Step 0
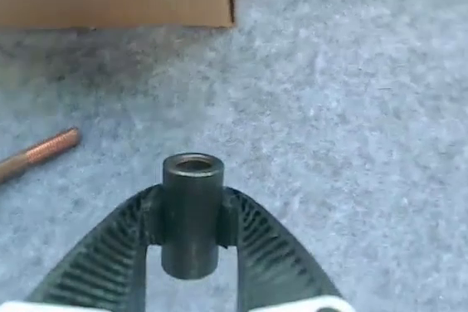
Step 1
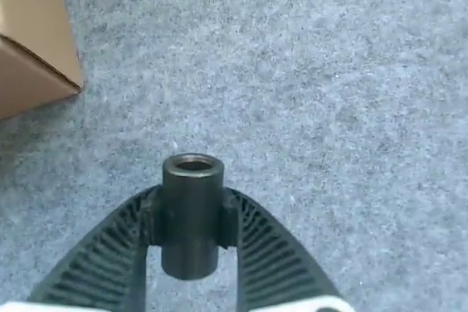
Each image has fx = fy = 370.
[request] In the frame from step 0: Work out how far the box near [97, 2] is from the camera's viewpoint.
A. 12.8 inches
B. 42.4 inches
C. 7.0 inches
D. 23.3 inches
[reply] C
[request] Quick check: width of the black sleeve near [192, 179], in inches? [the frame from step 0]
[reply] 0.7 inches
